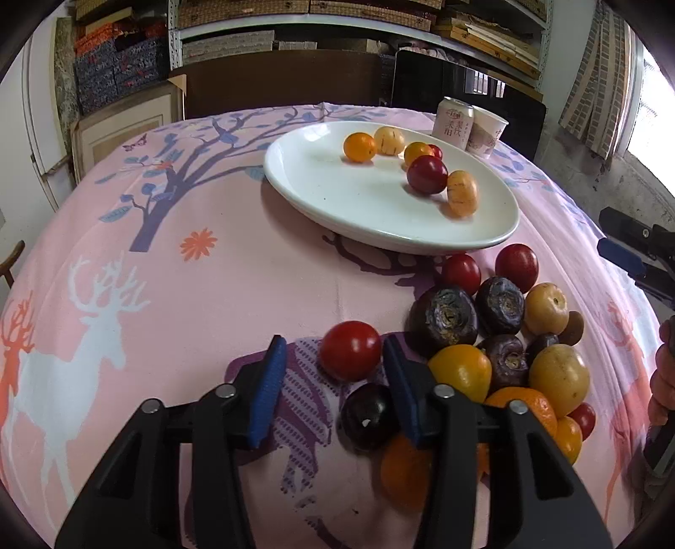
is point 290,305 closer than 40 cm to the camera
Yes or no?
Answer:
yes
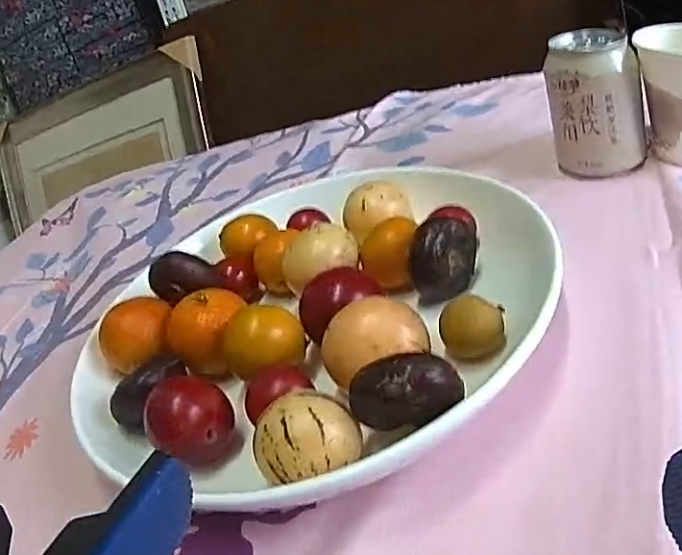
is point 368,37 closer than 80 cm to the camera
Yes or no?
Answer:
no
